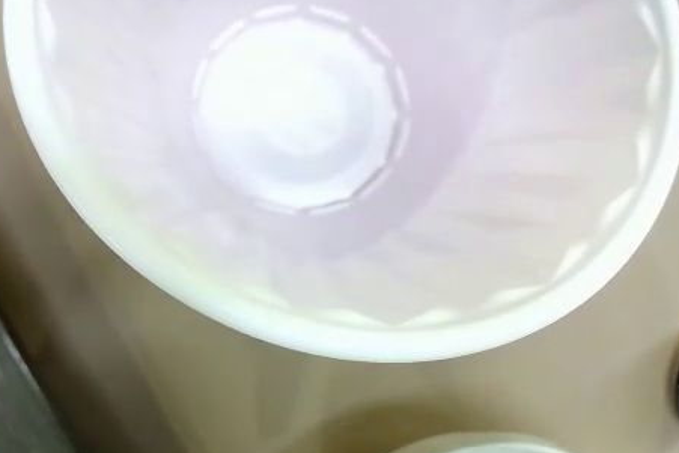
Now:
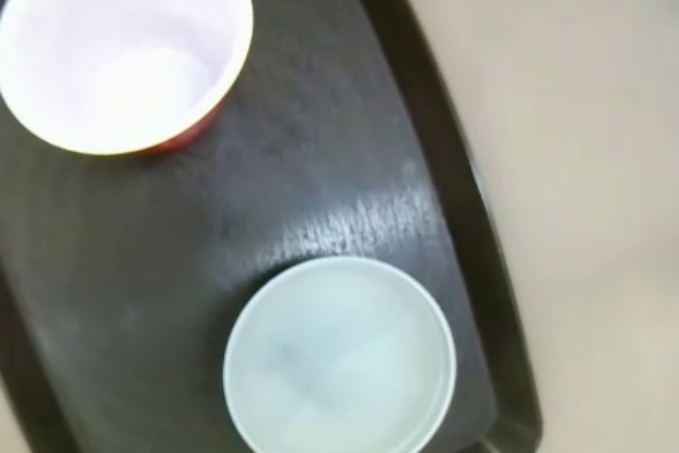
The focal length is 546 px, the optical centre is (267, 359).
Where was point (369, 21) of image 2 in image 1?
out of view
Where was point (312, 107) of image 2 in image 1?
out of view
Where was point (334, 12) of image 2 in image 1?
out of view
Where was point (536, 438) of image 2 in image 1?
out of view
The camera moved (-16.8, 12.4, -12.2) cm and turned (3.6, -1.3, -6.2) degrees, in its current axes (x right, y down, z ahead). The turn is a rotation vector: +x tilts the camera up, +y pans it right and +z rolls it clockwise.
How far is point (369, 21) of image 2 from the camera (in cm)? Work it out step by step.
In image 1: out of view, so can't triangulate
Estimated depth: about 27.3 cm
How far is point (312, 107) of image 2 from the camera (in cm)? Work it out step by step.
In image 1: out of view, so can't triangulate
Estimated depth: about 28.4 cm
